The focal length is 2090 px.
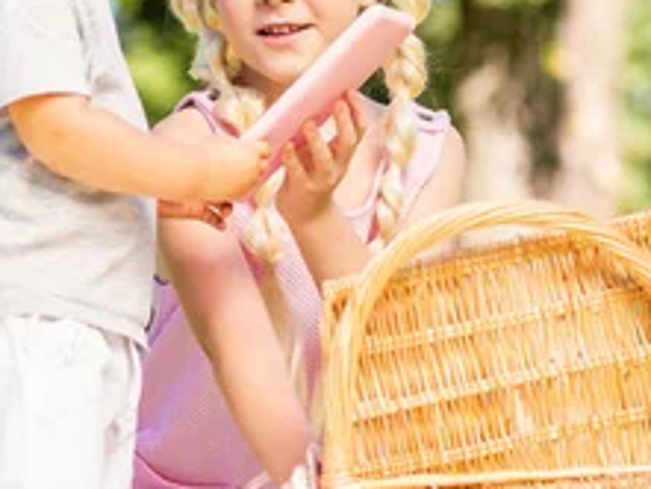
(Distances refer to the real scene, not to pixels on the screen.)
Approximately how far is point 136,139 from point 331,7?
68cm

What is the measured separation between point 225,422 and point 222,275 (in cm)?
43

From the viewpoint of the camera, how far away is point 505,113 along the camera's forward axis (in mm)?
15618

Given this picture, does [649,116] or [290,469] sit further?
[649,116]

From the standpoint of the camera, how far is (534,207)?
123 inches

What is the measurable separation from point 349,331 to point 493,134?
12.7m

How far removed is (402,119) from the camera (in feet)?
12.0

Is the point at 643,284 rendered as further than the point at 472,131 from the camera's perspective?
No

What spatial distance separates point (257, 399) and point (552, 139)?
41.3 feet

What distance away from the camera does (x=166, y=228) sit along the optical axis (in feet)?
11.4

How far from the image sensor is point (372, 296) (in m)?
3.01

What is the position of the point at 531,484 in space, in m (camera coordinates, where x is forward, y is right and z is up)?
(3.14, 0.31, -0.36)

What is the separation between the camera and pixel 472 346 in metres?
3.22

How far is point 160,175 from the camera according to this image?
10.3 feet

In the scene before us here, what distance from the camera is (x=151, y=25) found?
62.0ft

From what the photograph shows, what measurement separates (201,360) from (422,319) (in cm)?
75

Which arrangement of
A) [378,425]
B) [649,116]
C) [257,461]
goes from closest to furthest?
[378,425]
[257,461]
[649,116]

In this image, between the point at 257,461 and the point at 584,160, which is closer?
the point at 257,461

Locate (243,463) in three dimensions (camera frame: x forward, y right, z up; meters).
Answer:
(3.78, -0.15, -0.40)

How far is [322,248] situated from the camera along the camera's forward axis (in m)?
3.51

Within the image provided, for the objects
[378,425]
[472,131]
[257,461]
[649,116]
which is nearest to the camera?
[378,425]

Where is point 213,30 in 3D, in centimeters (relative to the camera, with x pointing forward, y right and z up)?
(381, -20, 39)

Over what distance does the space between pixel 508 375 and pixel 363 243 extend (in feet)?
1.58
